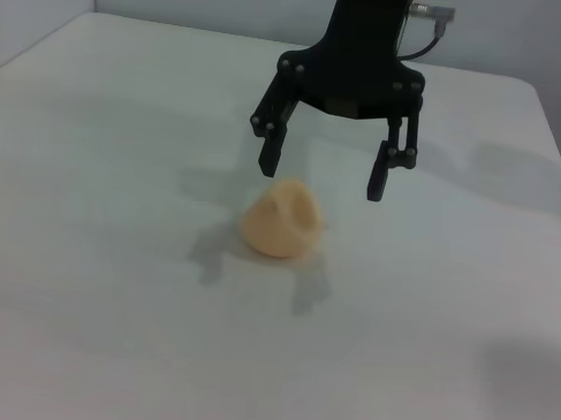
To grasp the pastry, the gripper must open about 5.9 centimetres.
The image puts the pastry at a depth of 49.8 centimetres.
